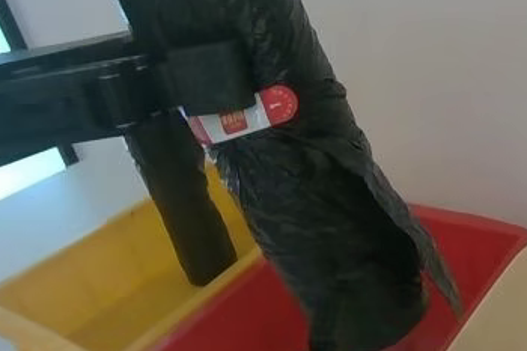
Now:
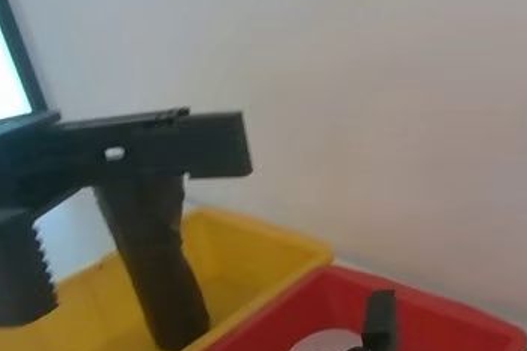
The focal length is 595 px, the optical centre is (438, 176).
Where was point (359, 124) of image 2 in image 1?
[351, 81]
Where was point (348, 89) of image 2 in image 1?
[340, 50]
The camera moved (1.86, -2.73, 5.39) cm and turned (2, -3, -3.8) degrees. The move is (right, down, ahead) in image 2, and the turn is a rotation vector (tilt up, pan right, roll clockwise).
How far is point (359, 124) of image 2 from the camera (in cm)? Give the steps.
In image 1: (351, 81)
Lens distortion: small
Corrected for the turn = (351, 81) rotated by (-2, 3, 3.8) degrees = (389, 98)
Disparity in x = 389 - 359 = 30 px
Pixels from centre = 389 - 438 = -49 px
Depth = (focal length · move right - pixels from centre · move ahead) / disparity = (595 · 1.86 - (-49) · 5.39) / 30 = (1106.7 - (-264.11)) / 30 = 1370.81 / 30 = 45.7 cm
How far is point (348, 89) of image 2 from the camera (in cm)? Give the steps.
In image 1: (340, 50)
Lens distortion: small
Corrected for the turn = (340, 50) rotated by (-2, 3, 3.8) degrees = (380, 67)
Disparity in x = 380 - 348 = 32 px
Pixels from centre = 380 - 438 = -58 px
Depth = (focal length · move right - pixels from centre · move ahead) / disparity = (595 · 1.86 - (-58) · 5.39) / 32 = (1106.7 - (-312.62)) / 32 = 1419.32 / 32 = 44.4 cm
